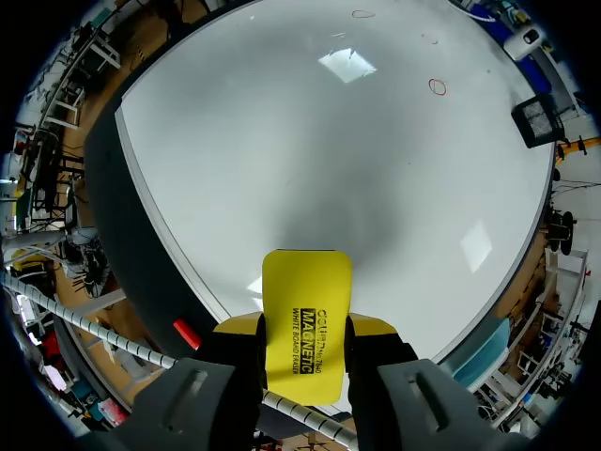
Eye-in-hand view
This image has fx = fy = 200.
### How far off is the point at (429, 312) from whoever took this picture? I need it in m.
0.163m

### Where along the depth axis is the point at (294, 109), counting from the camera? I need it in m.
0.157m

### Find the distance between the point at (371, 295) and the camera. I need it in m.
0.163m

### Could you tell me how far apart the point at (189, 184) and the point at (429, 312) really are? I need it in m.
0.272m

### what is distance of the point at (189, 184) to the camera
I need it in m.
0.162m

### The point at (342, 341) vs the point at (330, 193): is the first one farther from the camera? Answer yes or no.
no

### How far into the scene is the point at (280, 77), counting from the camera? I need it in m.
0.155m

